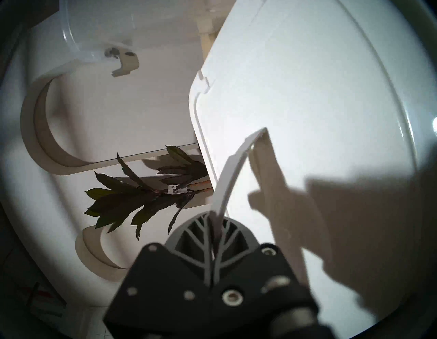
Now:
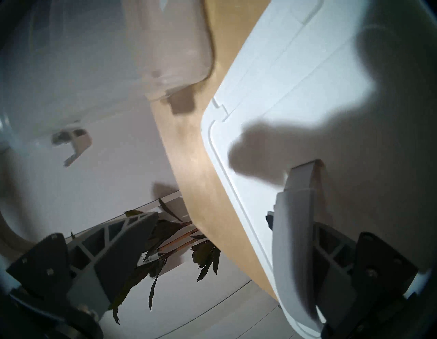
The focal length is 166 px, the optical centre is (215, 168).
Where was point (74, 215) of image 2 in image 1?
[123, 140]
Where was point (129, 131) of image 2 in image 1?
[183, 70]
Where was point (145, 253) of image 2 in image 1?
[177, 185]
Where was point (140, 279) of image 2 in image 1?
[166, 206]
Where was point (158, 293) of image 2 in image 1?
[180, 223]
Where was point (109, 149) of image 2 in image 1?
[162, 86]
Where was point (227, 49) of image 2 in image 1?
out of view
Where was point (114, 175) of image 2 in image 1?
[163, 111]
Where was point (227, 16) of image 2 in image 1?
out of view
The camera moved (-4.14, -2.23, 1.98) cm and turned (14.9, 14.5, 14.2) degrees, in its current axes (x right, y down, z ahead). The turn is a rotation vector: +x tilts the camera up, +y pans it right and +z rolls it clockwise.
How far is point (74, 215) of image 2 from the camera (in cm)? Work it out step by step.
In image 1: (123, 140)
Lens distortion: too large to triangulate
Depth by eye ≈ 105.6 cm
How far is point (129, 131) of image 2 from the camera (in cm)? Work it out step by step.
In image 1: (183, 70)
Lens distortion: small
With the camera's turn undone = (183, 70) rotated by (-14.9, -14.5, -14.2) degrees = (124, 130)
Shift in x = 124 − 129 = -5 px, too small to triangulate
Depth by eye ≈ 121.2 cm
